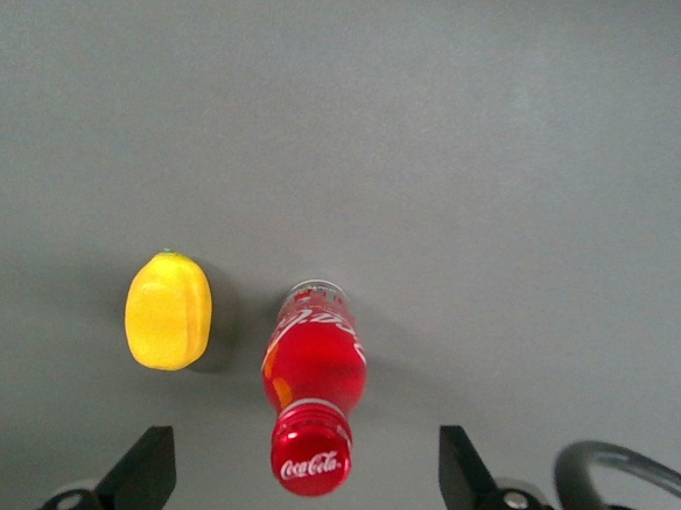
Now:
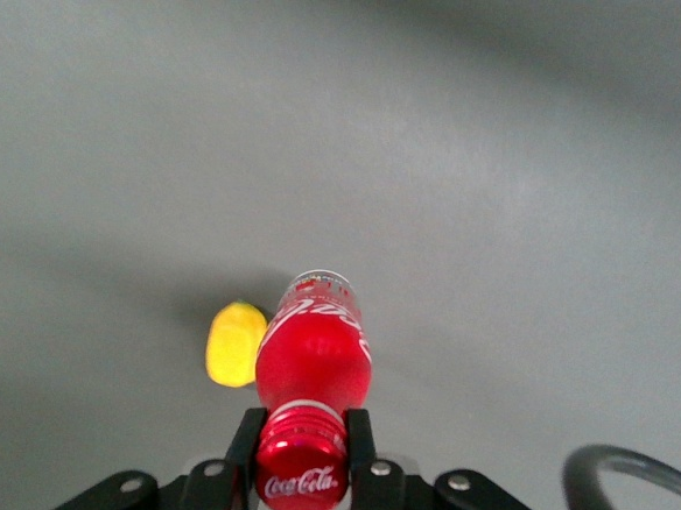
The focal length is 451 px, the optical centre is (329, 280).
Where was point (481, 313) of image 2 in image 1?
[498, 238]
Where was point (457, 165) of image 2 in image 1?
[448, 34]
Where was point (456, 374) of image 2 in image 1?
[473, 323]
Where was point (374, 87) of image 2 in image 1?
out of view
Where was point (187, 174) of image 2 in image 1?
[73, 80]
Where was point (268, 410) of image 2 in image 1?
on the gripper
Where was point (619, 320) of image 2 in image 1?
[680, 229]
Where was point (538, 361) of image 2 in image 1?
[578, 295]
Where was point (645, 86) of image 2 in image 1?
out of view
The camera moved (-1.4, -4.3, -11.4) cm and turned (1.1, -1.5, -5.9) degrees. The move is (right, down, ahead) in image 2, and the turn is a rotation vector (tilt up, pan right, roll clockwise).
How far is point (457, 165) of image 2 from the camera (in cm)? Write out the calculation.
In image 1: (448, 34)
Lens distortion: small
Corrected for the turn = (448, 34) rotated by (-1.1, 1.5, 5.9) degrees = (484, 57)
Disparity in y = 57 − 165 = -108 px
Pixels from centre = 57 − 280 = -223 px
Depth = (focal length × move down − pixels from centre × move ahead) ÷ disparity = (451 × (-4.3) − (-223) × (-11.4)) ÷ (-108) = (-1939.3 − 2542.2) ÷ (-108) = -4481.5 ÷ (-108) = 41.5 cm
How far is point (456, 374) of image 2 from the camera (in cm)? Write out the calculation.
In image 1: (473, 323)
Lens distortion: small
Corrected for the turn = (473, 323) rotated by (-1.1, 1.5, 5.9) degrees = (481, 348)
Disparity in y = 348 − 374 = -26 px
Pixels from centre = 348 − 280 = 68 px
Depth = (focal length × move down − pixels from centre × move ahead) ÷ disparity = (451 × (-4.3) − 68 × (-11.4)) ÷ (-26) = (-1939.3 − (-775.2)) ÷ (-26) = -1164.1 ÷ (-26) = 44.8 cm
